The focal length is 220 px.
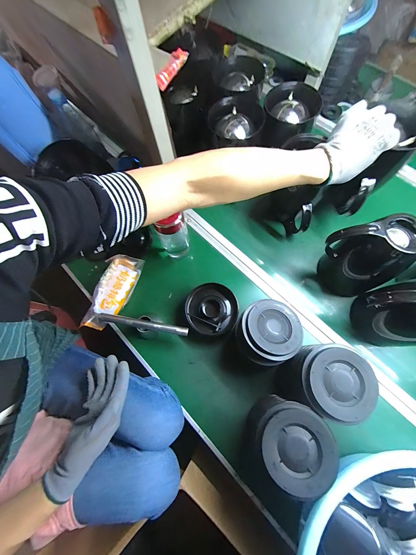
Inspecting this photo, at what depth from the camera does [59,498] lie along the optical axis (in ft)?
1.03

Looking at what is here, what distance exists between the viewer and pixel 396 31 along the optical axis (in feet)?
3.35

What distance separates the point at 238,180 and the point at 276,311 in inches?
10.55

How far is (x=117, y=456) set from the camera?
0.37 m

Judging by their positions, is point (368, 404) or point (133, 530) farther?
point (133, 530)

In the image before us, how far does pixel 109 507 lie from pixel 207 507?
0.24m

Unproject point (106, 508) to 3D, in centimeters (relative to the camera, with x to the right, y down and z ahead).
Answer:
(-15.8, 36.0, 33.4)

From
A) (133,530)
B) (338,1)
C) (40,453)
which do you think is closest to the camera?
(40,453)

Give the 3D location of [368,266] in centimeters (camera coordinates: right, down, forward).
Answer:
(32.4, -2.3, 44.4)

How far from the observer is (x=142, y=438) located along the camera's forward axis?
0.37 metres

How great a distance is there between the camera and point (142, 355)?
0.53 meters

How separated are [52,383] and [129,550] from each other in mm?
546

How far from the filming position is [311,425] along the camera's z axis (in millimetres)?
340

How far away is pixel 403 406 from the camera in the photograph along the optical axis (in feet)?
1.56

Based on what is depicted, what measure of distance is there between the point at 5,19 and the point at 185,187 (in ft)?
2.75

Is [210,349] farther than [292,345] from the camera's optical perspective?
Yes

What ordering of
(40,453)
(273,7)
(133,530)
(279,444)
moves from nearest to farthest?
(279,444)
(40,453)
(133,530)
(273,7)

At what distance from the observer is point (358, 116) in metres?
0.34

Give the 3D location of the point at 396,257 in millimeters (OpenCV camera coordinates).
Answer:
(339, -36, 396)

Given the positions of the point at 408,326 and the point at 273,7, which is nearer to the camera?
the point at 408,326

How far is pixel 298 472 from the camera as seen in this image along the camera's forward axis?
0.33m

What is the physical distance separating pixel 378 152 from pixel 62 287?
1171 mm

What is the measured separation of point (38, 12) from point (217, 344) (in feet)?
2.48
